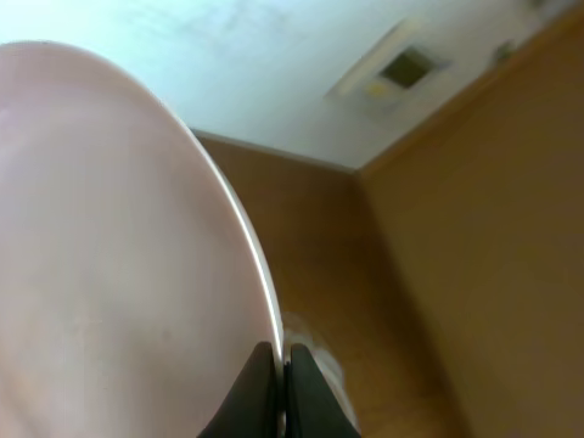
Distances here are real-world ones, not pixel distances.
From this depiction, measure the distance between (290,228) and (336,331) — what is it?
6.09 inches

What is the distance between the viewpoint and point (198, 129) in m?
0.538

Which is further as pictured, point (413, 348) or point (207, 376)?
point (413, 348)

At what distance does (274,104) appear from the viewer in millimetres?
544

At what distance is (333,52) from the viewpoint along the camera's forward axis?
0.495 m

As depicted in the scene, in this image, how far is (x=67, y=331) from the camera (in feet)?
0.447

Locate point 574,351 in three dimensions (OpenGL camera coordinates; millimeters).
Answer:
(394, -184, -558)

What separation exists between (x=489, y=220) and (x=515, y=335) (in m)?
0.179

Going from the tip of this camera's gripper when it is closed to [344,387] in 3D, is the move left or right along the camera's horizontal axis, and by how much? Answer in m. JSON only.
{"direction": "right", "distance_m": 0.067}

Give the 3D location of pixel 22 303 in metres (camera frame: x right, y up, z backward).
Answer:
(-0.101, -0.032, -0.144)

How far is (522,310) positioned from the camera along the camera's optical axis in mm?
604

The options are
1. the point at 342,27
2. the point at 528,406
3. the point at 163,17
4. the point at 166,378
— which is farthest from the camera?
the point at 528,406

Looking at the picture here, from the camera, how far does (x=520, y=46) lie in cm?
61.7

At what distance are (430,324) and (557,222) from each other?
254mm

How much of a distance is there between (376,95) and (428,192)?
0.218 meters

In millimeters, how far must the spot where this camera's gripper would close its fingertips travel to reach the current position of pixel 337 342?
437

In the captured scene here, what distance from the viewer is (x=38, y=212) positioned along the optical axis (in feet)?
0.443

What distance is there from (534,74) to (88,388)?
2.367 ft

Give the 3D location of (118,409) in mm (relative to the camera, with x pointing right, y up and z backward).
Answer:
(-58, -64, -129)

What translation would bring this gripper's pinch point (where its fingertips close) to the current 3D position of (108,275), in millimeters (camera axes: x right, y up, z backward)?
(-56, 16, -30)

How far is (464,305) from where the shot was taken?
0.656 metres

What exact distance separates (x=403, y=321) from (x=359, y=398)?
0.611ft

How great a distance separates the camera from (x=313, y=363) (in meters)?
0.081

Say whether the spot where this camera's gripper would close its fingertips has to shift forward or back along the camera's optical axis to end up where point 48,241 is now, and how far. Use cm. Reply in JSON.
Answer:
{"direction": "forward", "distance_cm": 4.0}

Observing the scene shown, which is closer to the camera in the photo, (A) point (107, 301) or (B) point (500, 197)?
(A) point (107, 301)

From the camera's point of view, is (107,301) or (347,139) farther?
(347,139)

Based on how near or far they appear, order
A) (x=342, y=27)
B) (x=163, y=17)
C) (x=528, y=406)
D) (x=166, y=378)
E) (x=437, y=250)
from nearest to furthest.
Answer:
(x=166, y=378)
(x=163, y=17)
(x=342, y=27)
(x=528, y=406)
(x=437, y=250)
